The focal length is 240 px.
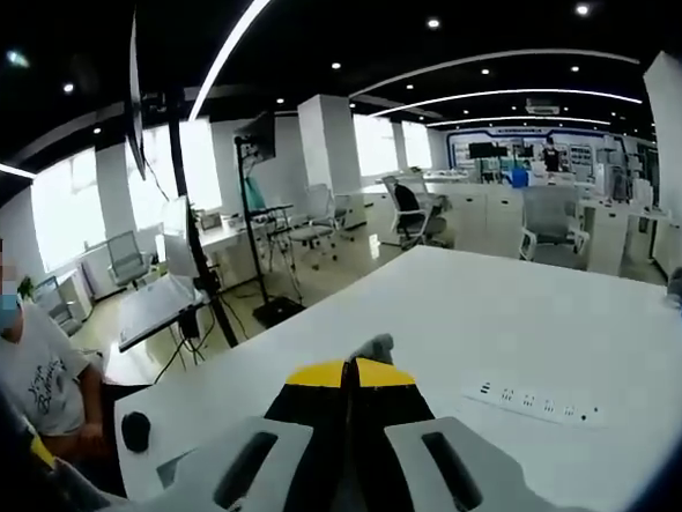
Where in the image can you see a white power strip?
(536, 403)

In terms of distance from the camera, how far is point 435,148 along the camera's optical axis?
5175 millimetres

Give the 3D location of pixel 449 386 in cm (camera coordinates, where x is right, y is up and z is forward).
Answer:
(18.0, -22.1, 33.9)

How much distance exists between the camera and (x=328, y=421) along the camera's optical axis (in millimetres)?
63

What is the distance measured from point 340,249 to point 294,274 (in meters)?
0.93

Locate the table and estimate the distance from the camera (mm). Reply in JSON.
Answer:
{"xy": [482, 317], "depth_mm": 487}

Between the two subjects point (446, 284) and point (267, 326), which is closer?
point (446, 284)

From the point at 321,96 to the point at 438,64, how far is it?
2123mm

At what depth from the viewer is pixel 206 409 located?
337 millimetres

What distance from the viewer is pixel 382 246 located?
3.44 metres

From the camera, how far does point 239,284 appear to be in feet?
9.46

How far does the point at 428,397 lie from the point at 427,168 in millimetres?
5866

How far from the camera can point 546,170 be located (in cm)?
213.5

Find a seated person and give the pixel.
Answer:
(31,375)

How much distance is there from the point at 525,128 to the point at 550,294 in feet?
20.48

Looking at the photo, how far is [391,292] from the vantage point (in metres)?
0.68

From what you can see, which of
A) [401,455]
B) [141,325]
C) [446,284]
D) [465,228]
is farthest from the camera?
[465,228]

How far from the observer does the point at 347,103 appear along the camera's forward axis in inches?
161.07

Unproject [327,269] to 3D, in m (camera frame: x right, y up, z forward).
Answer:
(-0.157, -0.164, 2.892)

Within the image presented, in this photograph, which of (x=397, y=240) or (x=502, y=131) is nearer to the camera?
(x=397, y=240)
